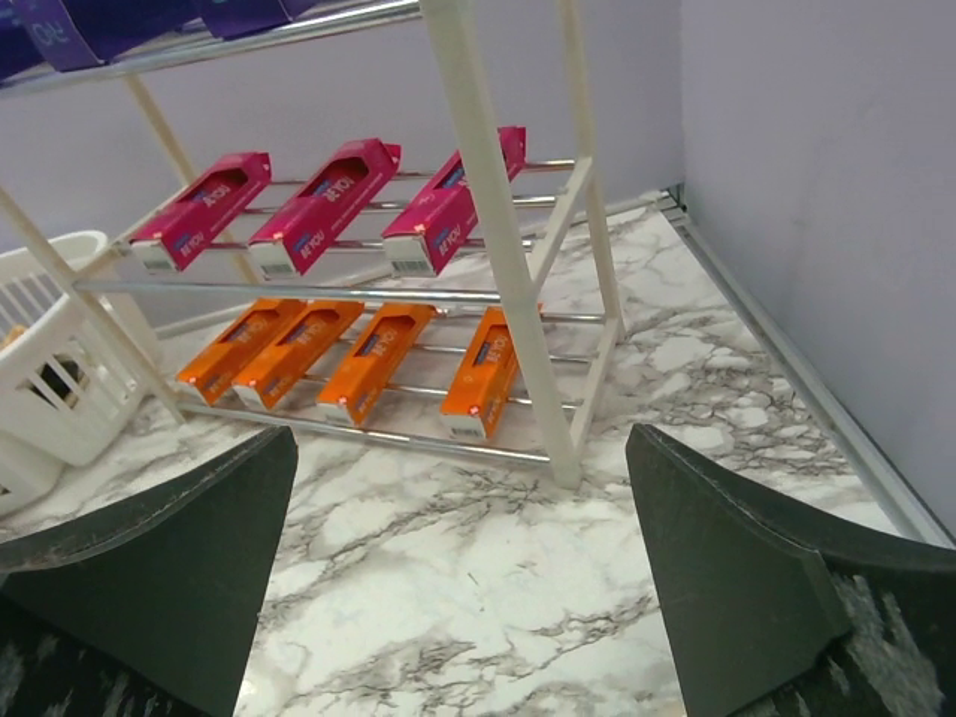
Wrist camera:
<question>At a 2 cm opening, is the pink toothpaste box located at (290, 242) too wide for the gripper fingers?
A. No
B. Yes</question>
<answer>B</answer>
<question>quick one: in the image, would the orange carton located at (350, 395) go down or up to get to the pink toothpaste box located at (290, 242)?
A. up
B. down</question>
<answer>A</answer>
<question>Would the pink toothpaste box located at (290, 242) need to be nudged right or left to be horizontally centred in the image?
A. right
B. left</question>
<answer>A</answer>
